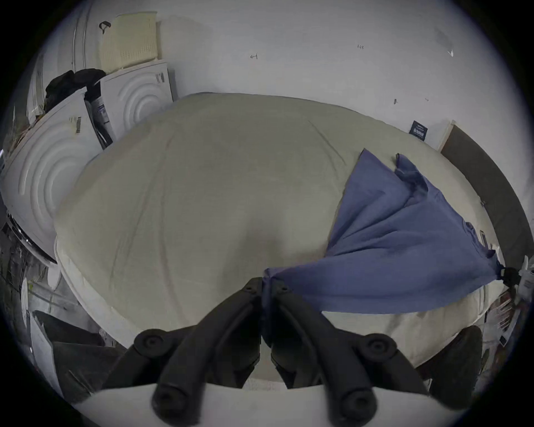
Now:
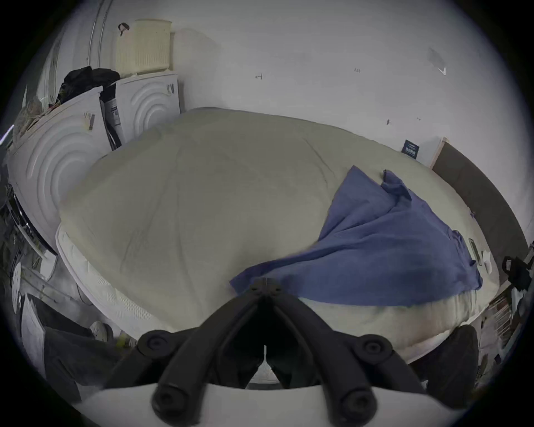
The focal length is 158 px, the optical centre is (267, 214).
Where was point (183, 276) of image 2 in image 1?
[171, 296]
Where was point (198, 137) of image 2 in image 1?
[189, 125]
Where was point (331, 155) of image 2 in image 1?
[339, 137]
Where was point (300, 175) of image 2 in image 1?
[305, 162]
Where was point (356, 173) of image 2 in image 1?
[367, 157]
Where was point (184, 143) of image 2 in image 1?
[174, 134]
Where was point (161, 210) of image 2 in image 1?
[146, 216]
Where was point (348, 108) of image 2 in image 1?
[353, 86]
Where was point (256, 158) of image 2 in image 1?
[253, 144]
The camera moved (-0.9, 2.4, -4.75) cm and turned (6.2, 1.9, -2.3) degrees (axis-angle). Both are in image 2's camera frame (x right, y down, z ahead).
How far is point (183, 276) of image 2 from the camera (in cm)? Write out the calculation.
In image 1: (171, 296)
Lens distortion: too large to triangulate
Depth: about 17.8 cm
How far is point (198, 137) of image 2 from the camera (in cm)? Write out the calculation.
In image 1: (189, 125)
Lens distortion: too large to triangulate
Depth: about 49.1 cm
